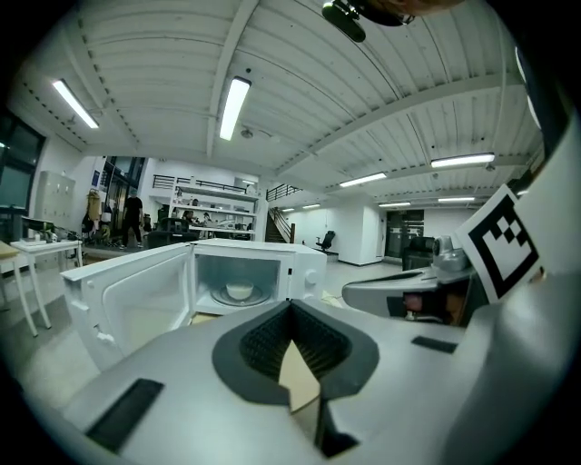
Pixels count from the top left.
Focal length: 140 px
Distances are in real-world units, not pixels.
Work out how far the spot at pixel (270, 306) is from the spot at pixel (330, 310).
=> around 4 centimeters
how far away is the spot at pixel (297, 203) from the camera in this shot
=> around 558 centimeters
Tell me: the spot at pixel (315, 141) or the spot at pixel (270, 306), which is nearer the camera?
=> the spot at pixel (270, 306)
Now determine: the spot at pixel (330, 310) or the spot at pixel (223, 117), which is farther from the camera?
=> the spot at pixel (223, 117)
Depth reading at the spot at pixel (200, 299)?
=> around 41 centimeters
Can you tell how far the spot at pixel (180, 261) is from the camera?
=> around 31 centimeters
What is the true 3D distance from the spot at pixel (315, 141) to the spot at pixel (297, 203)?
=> around 324 centimeters
